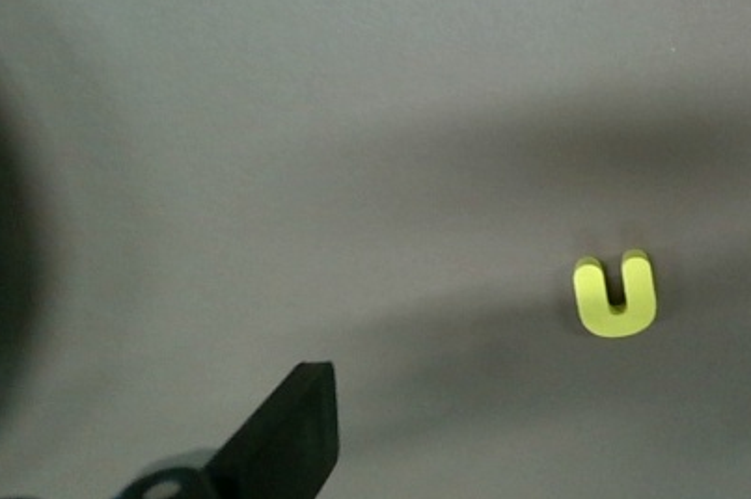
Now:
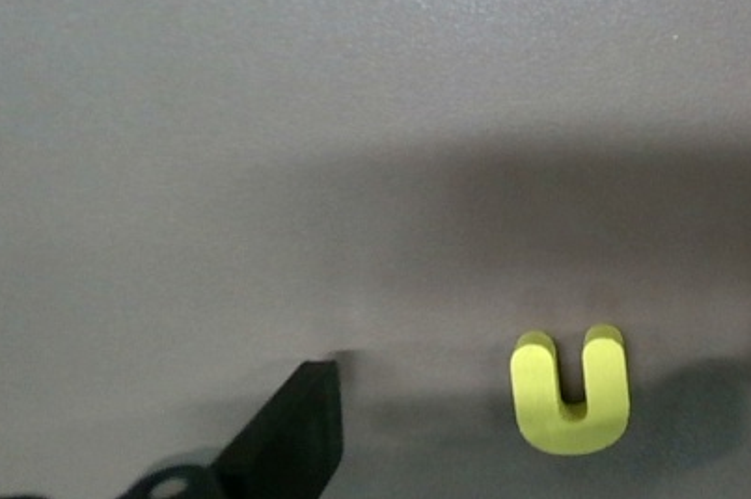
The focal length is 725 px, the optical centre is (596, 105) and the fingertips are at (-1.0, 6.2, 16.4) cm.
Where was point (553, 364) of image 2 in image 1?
[602, 277]
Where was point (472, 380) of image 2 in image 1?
[545, 293]
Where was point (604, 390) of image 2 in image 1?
[638, 292]
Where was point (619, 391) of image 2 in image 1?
[648, 292]
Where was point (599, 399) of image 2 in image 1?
[635, 298]
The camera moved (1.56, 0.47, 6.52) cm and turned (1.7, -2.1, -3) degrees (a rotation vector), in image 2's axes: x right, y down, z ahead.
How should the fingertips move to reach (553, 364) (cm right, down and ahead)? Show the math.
Same point in image 1: (602, 277)
Lens distortion: small
Without the rotation = (602, 277) rotated by (-1.7, 2.1, 3) degrees = (619, 301)
Parallax in x = 619 - 553 = 66 px
Pixels from centre = 619 - 596 = 23 px
Depth = (focal length * move right - pixels from centre * move ahead) / parallax = (725 * 1.56 - 23 * 6.52) / 66 = (1131 - 149.96) / 66 = 981.04 / 66 = 14.9 cm
Right of the camera = (x - centre x) * depth / focal length = (553 - 596) * 14.9 / 725 = -0.9 cm
Down from the camera = (y - centre y) * depth / focal length = (364 - 105) * 14.9 / 725 = 5.3 cm
Offset = (right, down, depth) - fingertips = (-0.9, 5.3, 14.9) - (-1.0, 6.2, 16.4) = (0.1, -0.9, -1.5) cm
Is that point where the fingertips would close? maybe
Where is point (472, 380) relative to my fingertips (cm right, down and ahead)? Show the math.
Same point in image 1: (545, 293)
Lens distortion: small
Without the rotation = (545, 293) rotated by (-1.7, 2.1, 3) degrees = (561, 313)
Parallax in x = 561 - 472 = 89 px
Pixels from centre = 561 - 596 = -35 px
Depth = (focal length * move right - pixels from centre * move ahead) / parallax = (725 * 1.56 - (-35) * 6.52) / 89 = (1131 - (-228.2)) / 89 = 1359.2 / 89 = 15.3 cm
Right of the camera = (x - centre x) * depth / focal length = (472 - 596) * 15.3 / 725 = -2.6 cm
Down from the camera = (y - centre y) * depth / focal length = (380 - 105) * 15.3 / 725 = 5.8 cm
Offset = (right, down, depth) - fingertips = (-2.6, 5.8, 15.3) - (-1.0, 6.2, 16.4) = (-1.6, -0.4, -1.1) cm
Is that point where the fingertips would close? yes
